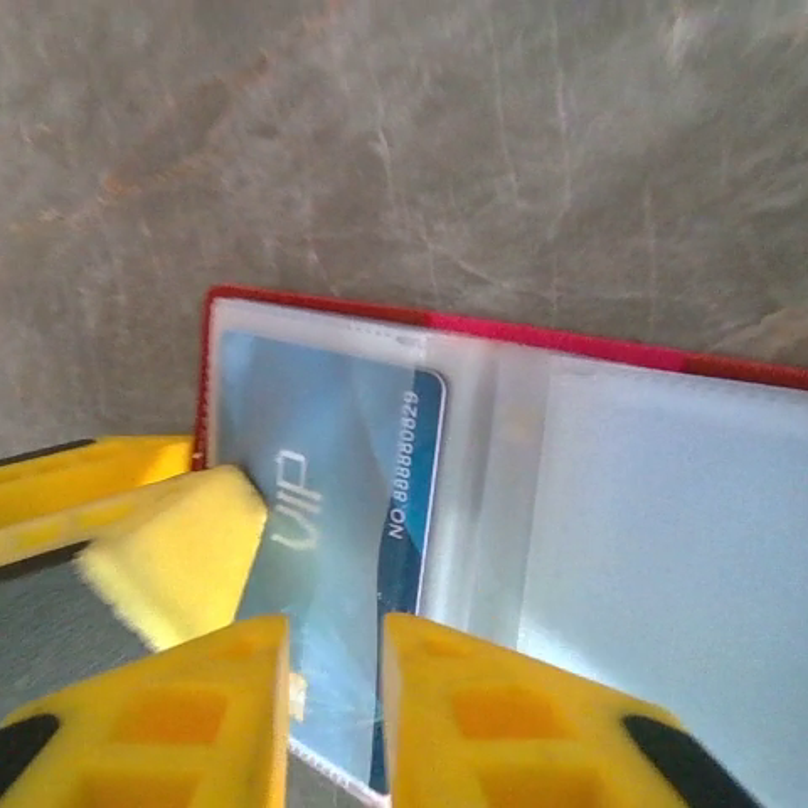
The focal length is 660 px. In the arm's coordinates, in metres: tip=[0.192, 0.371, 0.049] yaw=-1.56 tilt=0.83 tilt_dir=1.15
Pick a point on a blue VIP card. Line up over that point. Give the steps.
Blue VIP card: at (330, 490)
Going straight down, the gripper lands at: (451, 588)
Offset right in the image ≈ -0.026 m
Offset up in the image ≈ 0.013 m
Image right, in the arm's axes = (cos(yaw), sin(yaw)) = (cos(-1.56), sin(-1.56)) = (0.011, -1.000)
Image up, in the arm's axes = (-sin(yaw), cos(yaw)) = (1.000, 0.011)
Move = offset right × image right + offset up × image up = -0.026 × (0.011, -1.000) + 0.013 × (1.000, 0.011) = (0.013, 0.026) m
New position = tip + move = (0.192, 0.371) + (0.013, 0.026) = (0.205, 0.397) m
Length of the move = √(0.013² + 0.026²) = 0.029 m
Lined up to begin with (within 0.02 m)? 0.029 ≥ 0.02, so no
